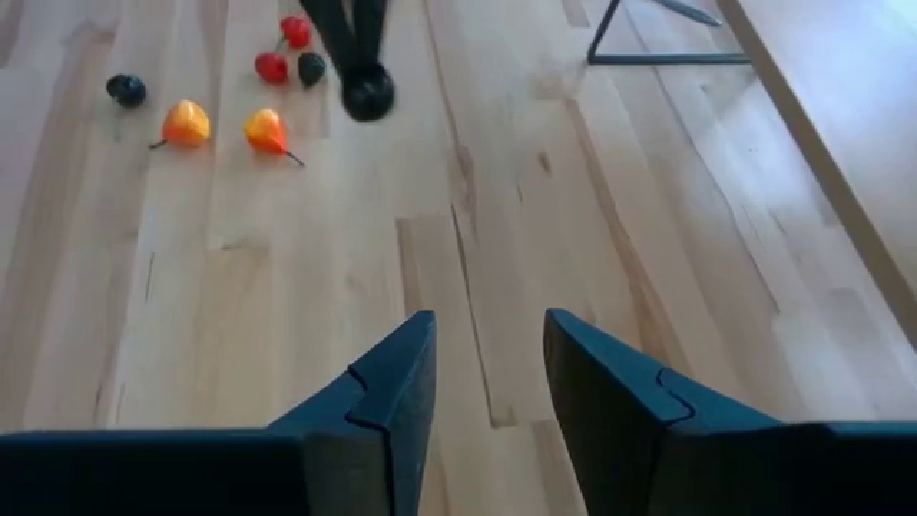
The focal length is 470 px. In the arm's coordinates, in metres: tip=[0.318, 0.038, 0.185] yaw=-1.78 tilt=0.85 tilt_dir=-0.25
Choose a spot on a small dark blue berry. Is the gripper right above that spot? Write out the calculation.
Small dark blue berry: at (125, 88)
Spot straight below the gripper: (456, 439)
Offset right in the image: about -0.256 m
Offset up in the image: about 0.243 m
Image right, in the arm's axes = (cos(yaw), sin(yaw)) = (cos(-1.78), sin(-1.78)) = (-0.208, -0.978)
Image up, in the arm's axes = (-sin(yaw), cos(yaw)) = (0.978, -0.208)
Move = offset right * image right + offset up * image up = -0.256 * (-0.208, -0.978) + 0.243 * (0.978, -0.208) = (0.291, 0.200) m
Goal = tip + move = (0.318, 0.038) + (0.291, 0.200) = (0.609, 0.238) m
Length of the move = sqrt(0.291^2 + 0.200^2) = 0.353 m
Lined up (within 0.02 m)? 0.353 >= 0.02, so no
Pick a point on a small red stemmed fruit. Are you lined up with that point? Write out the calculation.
Small red stemmed fruit: at (272, 70)
Spot straight below the gripper: (456, 439)
Offset right in the image: about -0.153 m
Offset up in the image: about 0.279 m
Image right, in the arm's axes = (cos(yaw), sin(yaw)) = (cos(-1.78), sin(-1.78)) = (-0.208, -0.978)
Image up, in the arm's axes = (-sin(yaw), cos(yaw)) = (0.978, -0.208)
Move = offset right * image right + offset up * image up = -0.153 * (-0.208, -0.978) + 0.279 * (0.978, -0.208) = (0.305, 0.092) m
Goal = tip + move = (0.318, 0.038) + (0.305, 0.092) = (0.623, 0.130) m
Length of the move = sqrt(0.305^2 + 0.092^2) = 0.319 m
Lined up (within 0.02 m)? 0.319 >= 0.02, so no
